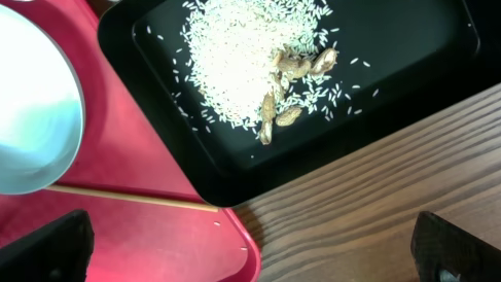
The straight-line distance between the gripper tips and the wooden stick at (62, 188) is 13 inches.
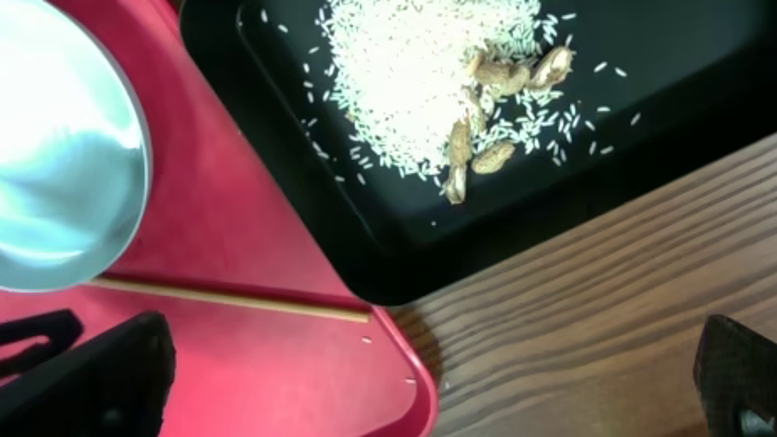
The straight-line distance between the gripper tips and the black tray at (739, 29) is 10 inches.
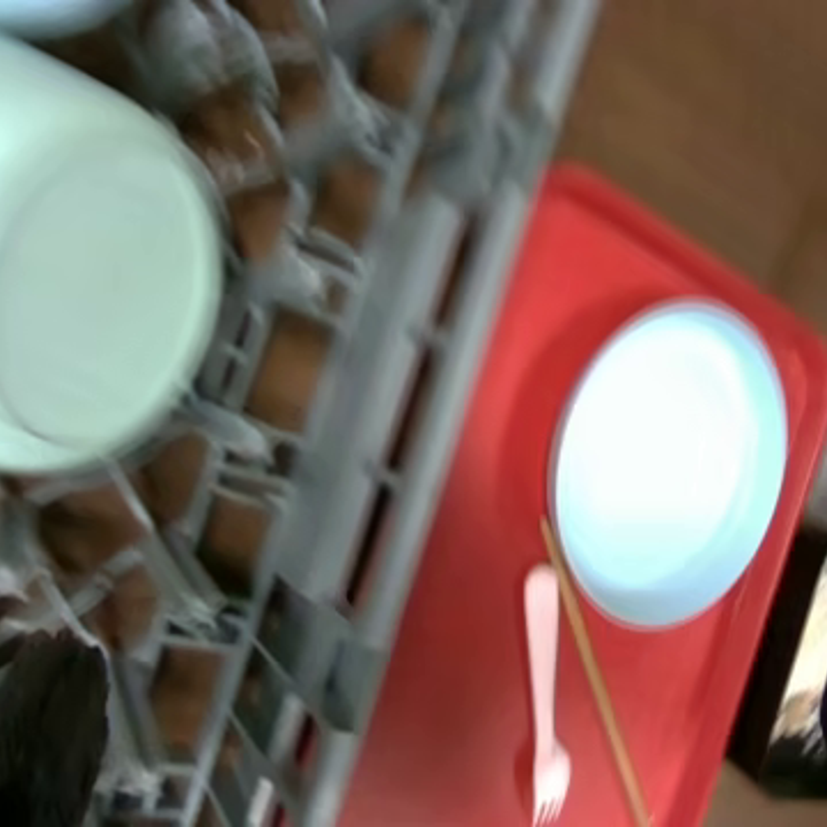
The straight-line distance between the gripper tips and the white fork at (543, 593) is 12 inches.
